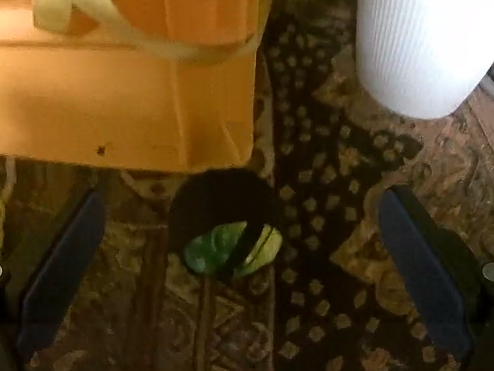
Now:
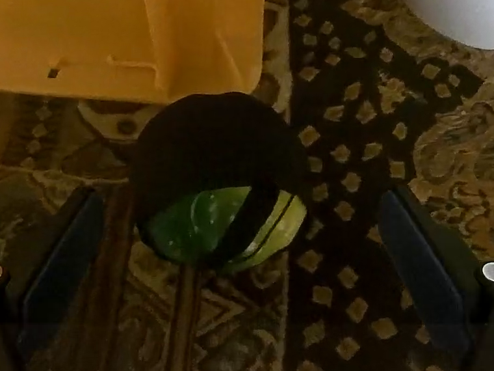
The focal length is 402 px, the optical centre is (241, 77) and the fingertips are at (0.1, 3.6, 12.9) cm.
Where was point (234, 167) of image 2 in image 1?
[237, 214]
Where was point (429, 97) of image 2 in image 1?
[378, 160]
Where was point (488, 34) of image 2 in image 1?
[429, 107]
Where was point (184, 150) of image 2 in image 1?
[206, 202]
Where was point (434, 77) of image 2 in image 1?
[383, 145]
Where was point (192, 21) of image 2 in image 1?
[206, 118]
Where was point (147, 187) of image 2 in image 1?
[178, 228]
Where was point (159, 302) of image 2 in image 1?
[187, 306]
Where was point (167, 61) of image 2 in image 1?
[187, 144]
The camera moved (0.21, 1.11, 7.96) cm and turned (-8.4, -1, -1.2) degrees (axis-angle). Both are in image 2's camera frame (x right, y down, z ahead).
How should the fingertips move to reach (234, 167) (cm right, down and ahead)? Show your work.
Same point in image 1: (237, 214)
Lens distortion: too large to triangulate
Depth by eye ≈ 11.0 cm
Right of the camera = (x - centre x) · depth / focal length = (234 - 241) · 11.0 / 402 = -0.2 cm
Down from the camera = (y - centre y) · depth / focal length = (167 - 77) · 11.0 / 402 = 2.5 cm
Offset = (right, down, depth) - fingertips = (-0.2, 2.5, 11.0) - (0.1, 3.6, 12.9) = (-0.3, -1.1, -1.9) cm
Would closing now pinch that exact spot? maybe
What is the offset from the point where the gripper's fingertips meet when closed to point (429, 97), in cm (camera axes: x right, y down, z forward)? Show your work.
Same point in image 1: (378, 160)
Lens distortion: too large to triangulate
Depth by eye ≈ 19.8 cm
Right of the camera ≈ 10.0 cm
Down from the camera ≈ 1.0 cm
Offset = (right, down, depth) - fingertips = (10.0, 1.0, 19.8) - (0.1, 3.6, 12.9) = (9.9, -2.6, 6.9) cm
Would closing now pinch that exact spot? no
